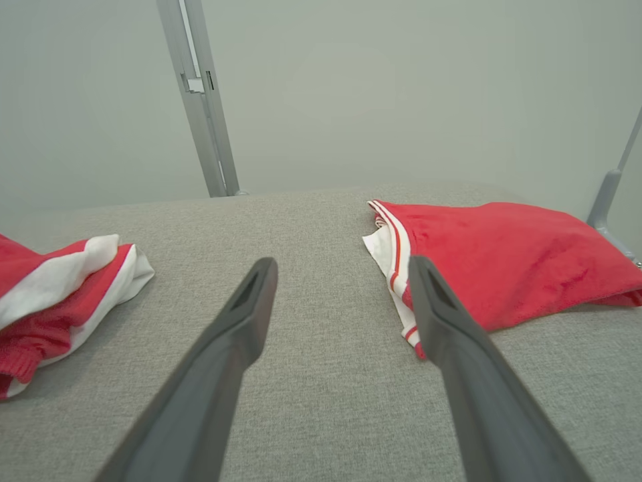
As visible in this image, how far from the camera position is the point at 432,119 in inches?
26.89

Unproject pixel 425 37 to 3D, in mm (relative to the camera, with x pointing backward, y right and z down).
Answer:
(-599, 196, -382)

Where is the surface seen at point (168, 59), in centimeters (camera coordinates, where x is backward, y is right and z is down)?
(-58.7, -27.6, -32.6)

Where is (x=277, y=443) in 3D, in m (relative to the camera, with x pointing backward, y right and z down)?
(-0.184, -0.024, 0.114)

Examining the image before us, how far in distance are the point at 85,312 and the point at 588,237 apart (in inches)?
16.11

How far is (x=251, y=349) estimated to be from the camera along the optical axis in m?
0.09

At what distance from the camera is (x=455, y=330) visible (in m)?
0.08

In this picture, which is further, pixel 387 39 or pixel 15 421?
pixel 387 39

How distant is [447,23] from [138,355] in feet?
2.30

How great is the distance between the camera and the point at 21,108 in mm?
606

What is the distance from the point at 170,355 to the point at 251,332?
0.590ft

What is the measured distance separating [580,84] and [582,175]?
9.34 inches

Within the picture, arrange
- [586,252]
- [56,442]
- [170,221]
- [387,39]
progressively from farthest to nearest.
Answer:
[387,39] > [170,221] > [586,252] > [56,442]

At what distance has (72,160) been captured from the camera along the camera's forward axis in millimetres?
670

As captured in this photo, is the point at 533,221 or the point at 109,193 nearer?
the point at 533,221

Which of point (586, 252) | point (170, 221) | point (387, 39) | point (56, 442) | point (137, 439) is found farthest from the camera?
point (387, 39)

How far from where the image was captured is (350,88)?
637 millimetres

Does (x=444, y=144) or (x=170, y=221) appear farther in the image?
(x=444, y=144)

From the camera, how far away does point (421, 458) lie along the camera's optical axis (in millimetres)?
173

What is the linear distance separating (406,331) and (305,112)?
1.769 feet

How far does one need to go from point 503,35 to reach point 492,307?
62.5 centimetres

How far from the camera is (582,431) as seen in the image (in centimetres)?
17.9

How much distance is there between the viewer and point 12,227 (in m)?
0.40
